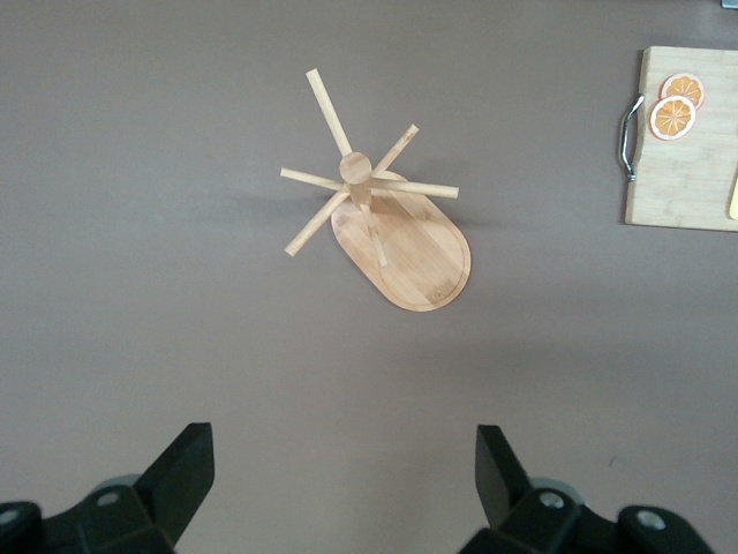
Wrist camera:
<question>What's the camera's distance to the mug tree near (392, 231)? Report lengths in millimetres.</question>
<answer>619mm.</answer>
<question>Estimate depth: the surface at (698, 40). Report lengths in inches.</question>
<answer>23.9in.</answer>
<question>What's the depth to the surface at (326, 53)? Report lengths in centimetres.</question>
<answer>60.8cm.</answer>
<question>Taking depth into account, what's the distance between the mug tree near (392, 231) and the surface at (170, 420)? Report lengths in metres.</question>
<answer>0.427m.</answer>
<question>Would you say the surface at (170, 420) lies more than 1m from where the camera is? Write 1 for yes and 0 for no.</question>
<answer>0</answer>
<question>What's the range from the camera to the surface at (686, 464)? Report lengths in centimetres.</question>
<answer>66.4cm.</answer>
